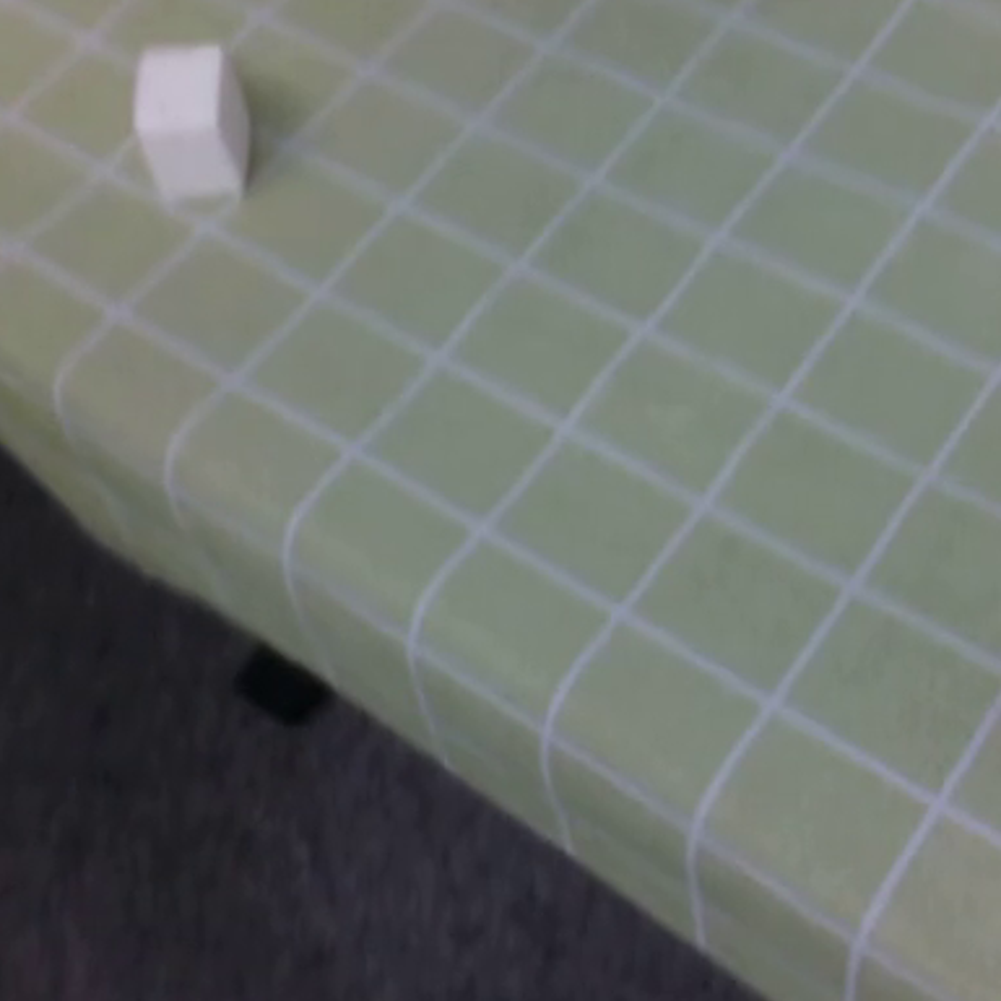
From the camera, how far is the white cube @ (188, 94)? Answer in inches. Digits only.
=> 19.3
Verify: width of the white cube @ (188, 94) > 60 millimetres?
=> no
